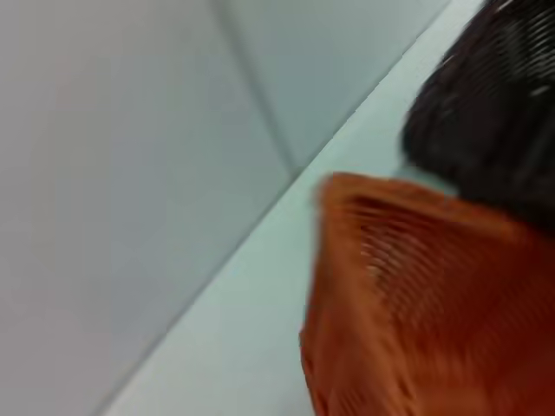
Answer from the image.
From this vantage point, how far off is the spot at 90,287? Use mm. Approximately 398 mm
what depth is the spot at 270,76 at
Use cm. Approximately 45 cm
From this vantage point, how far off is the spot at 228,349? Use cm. Approximately 43 cm
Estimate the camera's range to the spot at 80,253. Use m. Approximately 0.38 m
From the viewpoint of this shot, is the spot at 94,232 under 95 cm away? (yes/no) Yes
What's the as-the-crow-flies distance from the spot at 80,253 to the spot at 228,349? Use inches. Approximately 5 in
